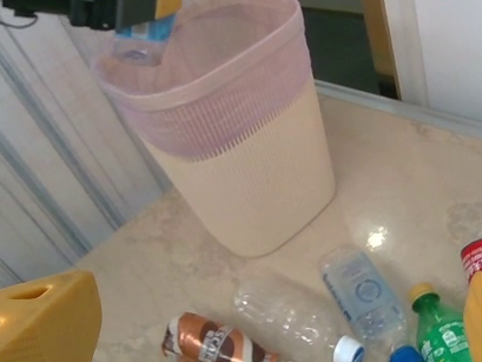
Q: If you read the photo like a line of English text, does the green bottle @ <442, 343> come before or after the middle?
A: after
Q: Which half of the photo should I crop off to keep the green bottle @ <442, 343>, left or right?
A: left
